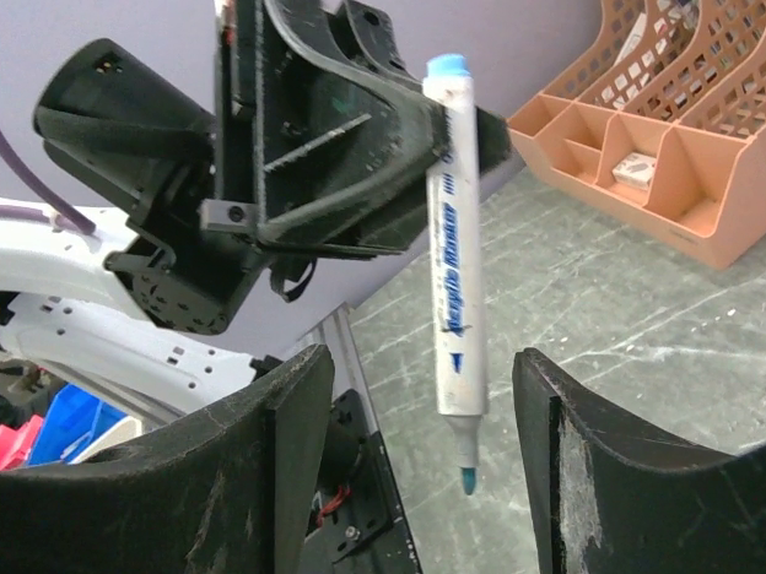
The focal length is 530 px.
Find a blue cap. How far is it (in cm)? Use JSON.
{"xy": [446, 66], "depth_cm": 13.7}
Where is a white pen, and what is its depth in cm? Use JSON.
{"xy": [453, 177], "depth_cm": 13.2}
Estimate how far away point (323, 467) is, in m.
0.514
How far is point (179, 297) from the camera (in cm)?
30.0
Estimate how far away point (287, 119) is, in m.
0.188
